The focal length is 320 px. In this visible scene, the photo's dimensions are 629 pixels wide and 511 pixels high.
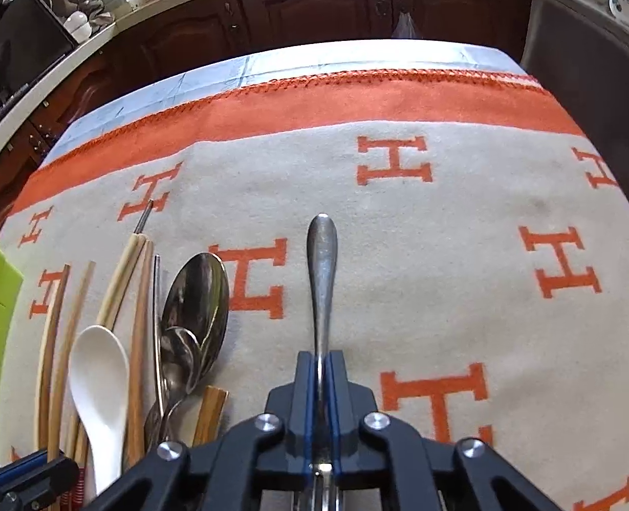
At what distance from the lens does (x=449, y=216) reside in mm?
157

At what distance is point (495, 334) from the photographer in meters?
0.120

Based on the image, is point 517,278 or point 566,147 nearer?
point 517,278

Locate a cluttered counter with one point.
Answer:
(266, 3)

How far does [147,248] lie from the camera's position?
0.177m

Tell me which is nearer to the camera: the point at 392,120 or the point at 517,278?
the point at 517,278

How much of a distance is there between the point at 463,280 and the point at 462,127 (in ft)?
0.414

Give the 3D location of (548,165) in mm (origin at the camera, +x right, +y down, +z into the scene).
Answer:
(163, -66, 168)

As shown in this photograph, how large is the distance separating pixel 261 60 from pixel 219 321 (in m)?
0.324

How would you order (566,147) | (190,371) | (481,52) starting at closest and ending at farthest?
1. (190,371)
2. (566,147)
3. (481,52)

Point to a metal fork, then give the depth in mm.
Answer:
(321,274), 142 mm

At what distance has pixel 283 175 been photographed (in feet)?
0.622

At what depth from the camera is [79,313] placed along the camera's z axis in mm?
161

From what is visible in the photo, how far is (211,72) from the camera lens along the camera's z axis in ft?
1.064

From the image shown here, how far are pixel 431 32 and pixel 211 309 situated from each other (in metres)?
0.841

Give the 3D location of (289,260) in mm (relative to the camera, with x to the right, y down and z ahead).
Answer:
(-12, 2, 156)

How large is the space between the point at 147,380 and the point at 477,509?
148 mm

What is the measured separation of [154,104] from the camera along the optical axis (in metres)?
0.308

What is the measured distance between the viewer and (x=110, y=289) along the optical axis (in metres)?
0.163
